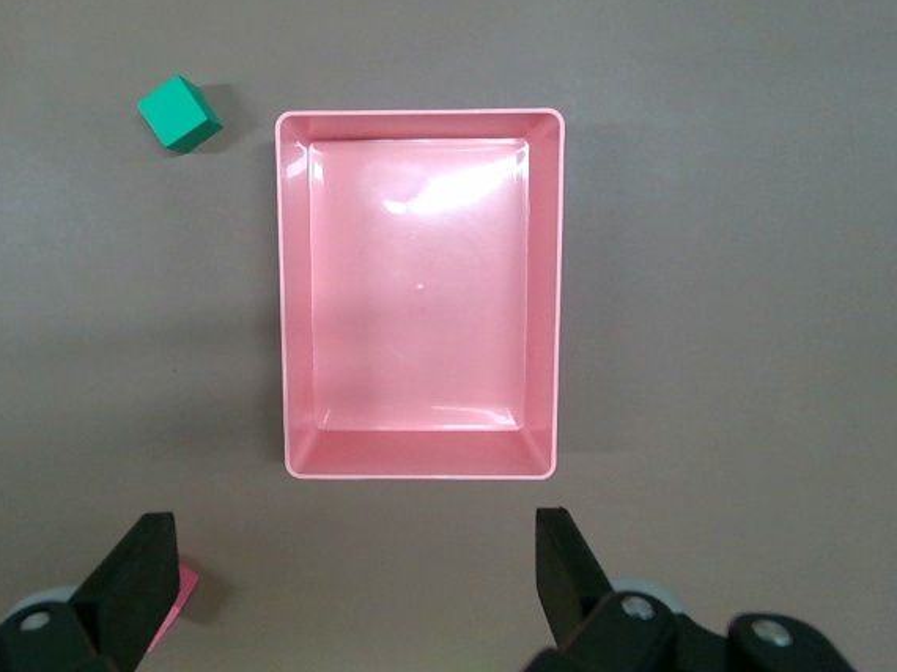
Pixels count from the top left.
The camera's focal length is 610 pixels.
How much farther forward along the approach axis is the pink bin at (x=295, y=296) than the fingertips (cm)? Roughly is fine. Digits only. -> 41
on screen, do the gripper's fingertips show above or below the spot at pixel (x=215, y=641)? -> above
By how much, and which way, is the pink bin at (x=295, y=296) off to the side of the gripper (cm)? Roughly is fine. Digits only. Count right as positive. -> -8
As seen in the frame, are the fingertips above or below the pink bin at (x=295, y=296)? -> below
